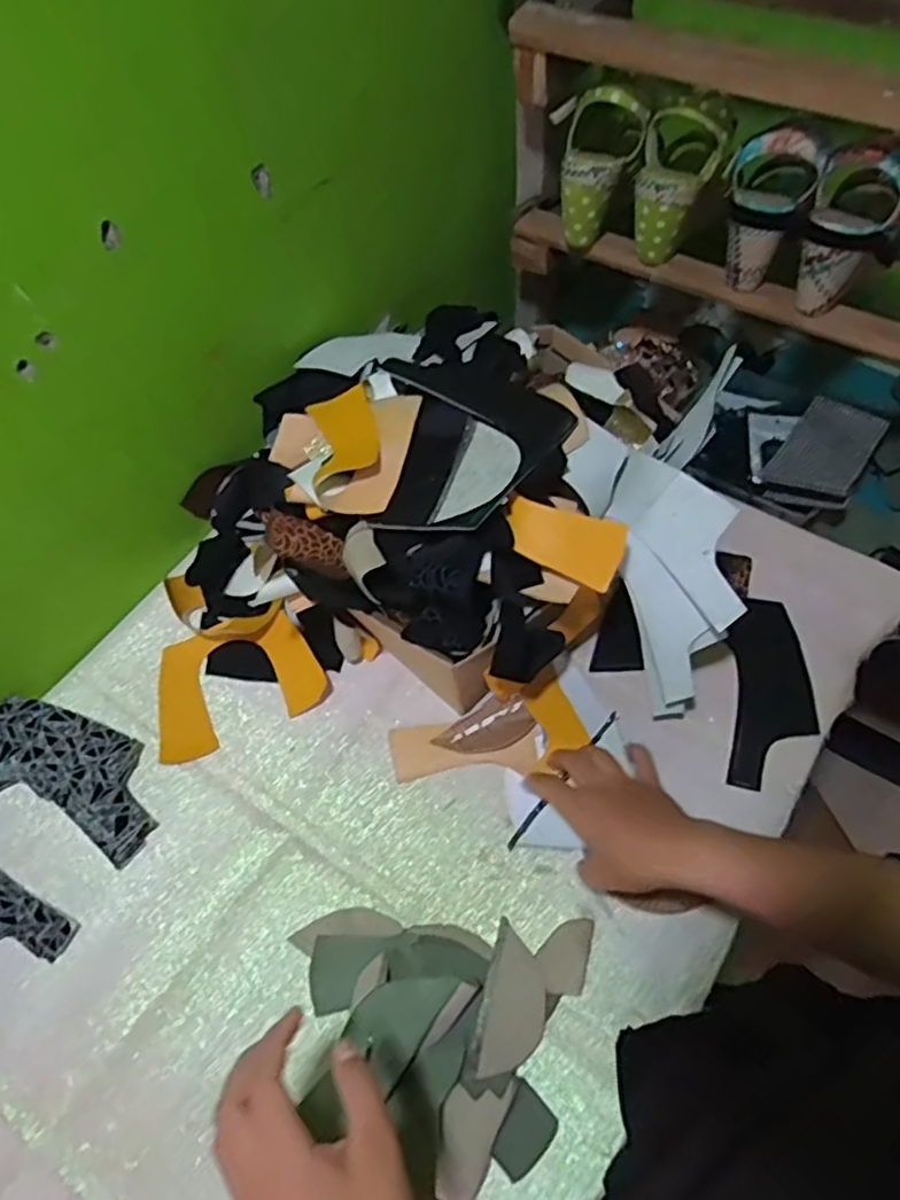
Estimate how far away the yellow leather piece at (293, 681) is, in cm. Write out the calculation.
Edge pixels: (159, 752), (329, 677)
Real size across the line of sight ≈ 17.1 cm
Size in the image = √((329 - 159)² + (752 - 677)²) = 186 px
Focal length ≈ 720 px
Depth = focal length · real size / size in the image = 720 · 17.1 / 186 = 66.2 cm
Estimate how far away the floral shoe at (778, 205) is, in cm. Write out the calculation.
Edge pixels: (793, 124), (735, 291)
Real size across the line of sight ≈ 16.8 cm
Size in the image = √((793 - 735)² + (291 - 124)²) = 177 px
Depth = focal length · real size / size in the image = 720 · 16.8 / 177 = 68.3 cm
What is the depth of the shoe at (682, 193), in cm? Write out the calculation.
Edge pixels: (697, 107), (657, 265)
Real size across the line of sight ≈ 16.3 cm
Size in the image = √((697 - 657)² + (265 - 107)²) = 163 px
Depth = focal length · real size / size in the image = 720 · 16.3 / 163 = 72.0 cm
